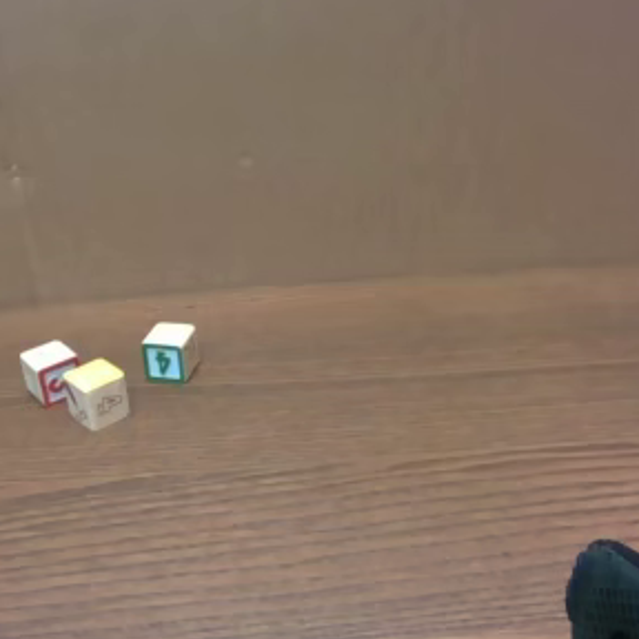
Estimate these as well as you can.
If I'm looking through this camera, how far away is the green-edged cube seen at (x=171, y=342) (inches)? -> approx. 19.3 inches
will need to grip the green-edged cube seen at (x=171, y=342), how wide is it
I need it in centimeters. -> approx. 3.8 centimeters
